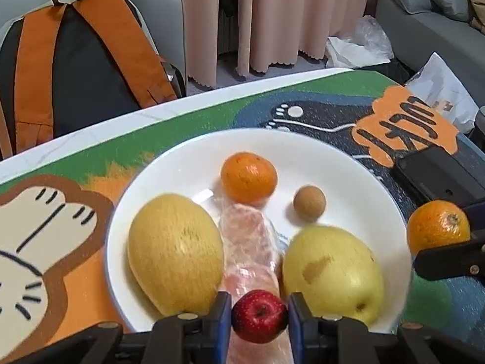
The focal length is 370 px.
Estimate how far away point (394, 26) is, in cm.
166.6
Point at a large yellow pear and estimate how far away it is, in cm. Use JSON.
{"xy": [176, 251], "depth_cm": 20.1}
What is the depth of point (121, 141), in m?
0.345
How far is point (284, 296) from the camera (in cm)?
21.7
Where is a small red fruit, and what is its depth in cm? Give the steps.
Position in the image: (258, 313)
Opposite edges: (239, 337), (277, 297)
Size in pixels = sqrt((277 - 239)^2 + (337 - 297)^2) = 55 px
True size ≈ 2.3 cm
Depth = focal length * true size / size in pixels = 370 * 2.3 / 55 = 15.5 cm
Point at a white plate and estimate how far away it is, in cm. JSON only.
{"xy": [362, 206], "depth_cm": 27.7}
